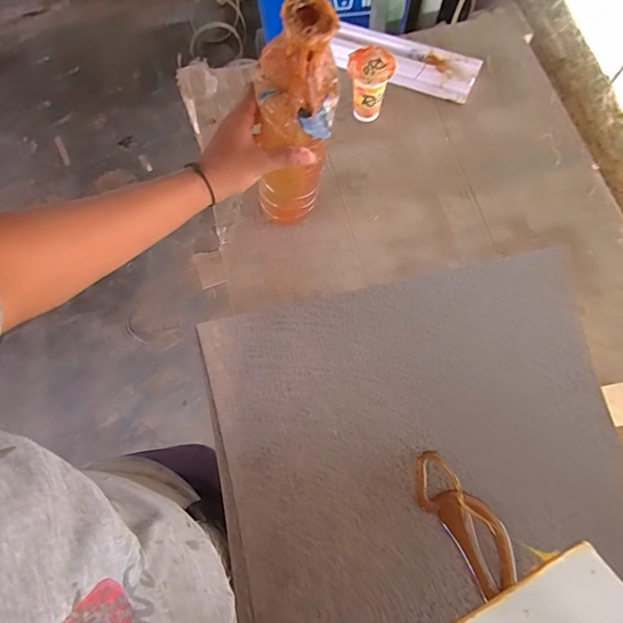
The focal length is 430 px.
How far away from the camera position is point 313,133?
1.451ft

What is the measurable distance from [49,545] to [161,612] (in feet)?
0.380

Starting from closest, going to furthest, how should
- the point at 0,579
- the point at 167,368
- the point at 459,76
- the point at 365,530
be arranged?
the point at 0,579
the point at 365,530
the point at 459,76
the point at 167,368

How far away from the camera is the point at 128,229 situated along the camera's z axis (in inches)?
16.03

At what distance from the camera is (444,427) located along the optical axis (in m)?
0.458

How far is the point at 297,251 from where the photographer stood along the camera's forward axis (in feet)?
2.136

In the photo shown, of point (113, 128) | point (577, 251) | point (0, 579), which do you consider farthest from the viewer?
point (113, 128)

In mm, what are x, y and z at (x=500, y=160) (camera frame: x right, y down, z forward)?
(301, -241, 687)

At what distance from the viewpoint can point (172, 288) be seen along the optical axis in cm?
149.5

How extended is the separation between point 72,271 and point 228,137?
0.662 ft

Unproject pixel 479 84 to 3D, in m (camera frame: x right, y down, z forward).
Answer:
(0.288, -0.389, 0.740)

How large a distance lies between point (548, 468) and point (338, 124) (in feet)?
1.894

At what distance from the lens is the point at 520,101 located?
0.727 meters

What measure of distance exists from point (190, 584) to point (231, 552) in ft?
0.381

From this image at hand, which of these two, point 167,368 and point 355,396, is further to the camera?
point 167,368

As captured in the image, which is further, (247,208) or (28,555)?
(247,208)

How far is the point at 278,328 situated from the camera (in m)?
0.450

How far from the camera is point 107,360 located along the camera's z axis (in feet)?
4.660

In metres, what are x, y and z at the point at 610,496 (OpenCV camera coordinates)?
(0.305, 0.189, 0.440)

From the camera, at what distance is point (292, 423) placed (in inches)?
17.76

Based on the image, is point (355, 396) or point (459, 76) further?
point (459, 76)

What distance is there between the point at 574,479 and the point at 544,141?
0.522 meters

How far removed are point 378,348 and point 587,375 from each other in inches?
9.12
